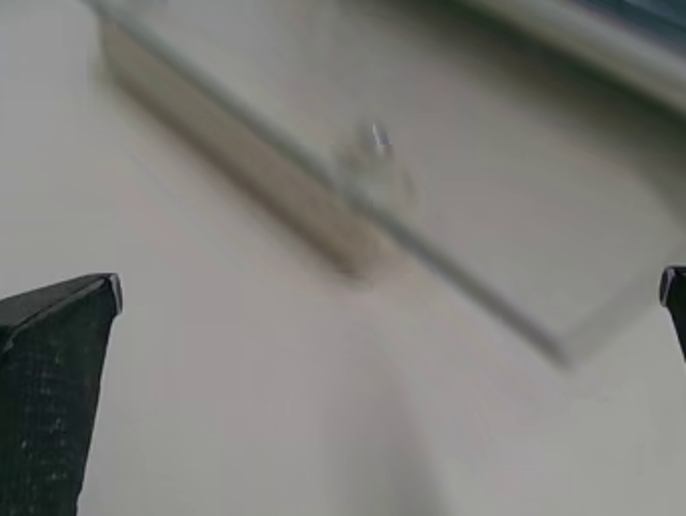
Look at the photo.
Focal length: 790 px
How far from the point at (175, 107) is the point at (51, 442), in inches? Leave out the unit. 7.2
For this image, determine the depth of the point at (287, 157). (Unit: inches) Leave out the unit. 8.6
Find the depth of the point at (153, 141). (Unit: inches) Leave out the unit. 9.7
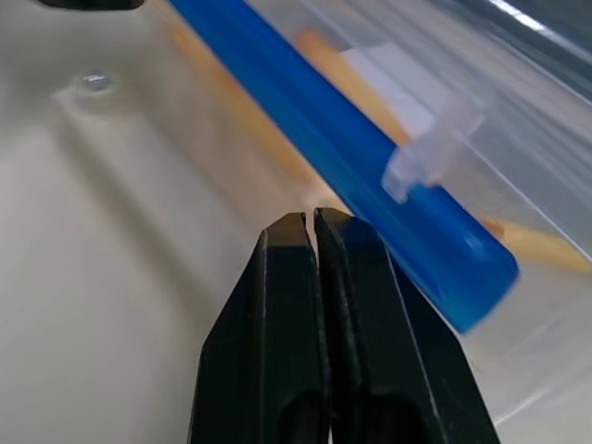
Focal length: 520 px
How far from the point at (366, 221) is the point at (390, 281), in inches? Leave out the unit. 1.0
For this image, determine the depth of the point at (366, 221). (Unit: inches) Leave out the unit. 3.7
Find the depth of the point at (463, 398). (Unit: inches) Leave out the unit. 2.4
